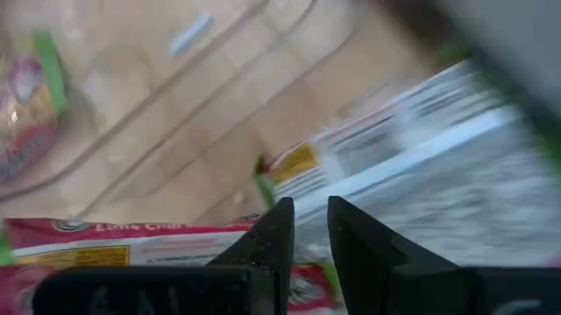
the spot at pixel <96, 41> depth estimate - 265 mm
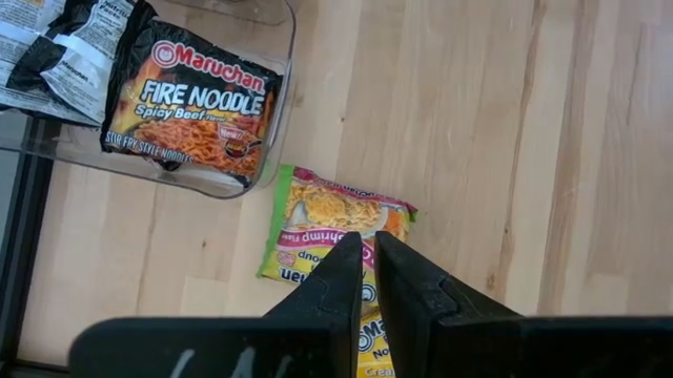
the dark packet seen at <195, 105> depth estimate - 302 mm
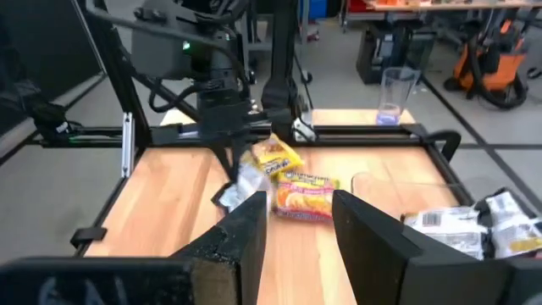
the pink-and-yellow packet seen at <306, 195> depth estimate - 538 mm
